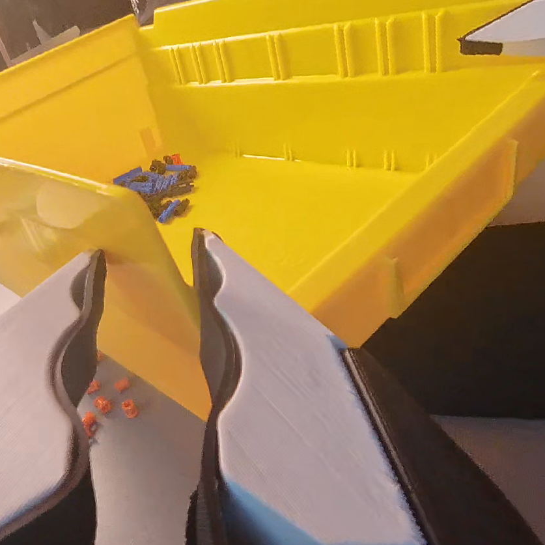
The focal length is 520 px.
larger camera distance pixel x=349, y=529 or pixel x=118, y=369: Pixel x=118, y=369
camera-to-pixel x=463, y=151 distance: 19.7 centimeters
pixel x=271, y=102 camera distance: 34.1 centimeters
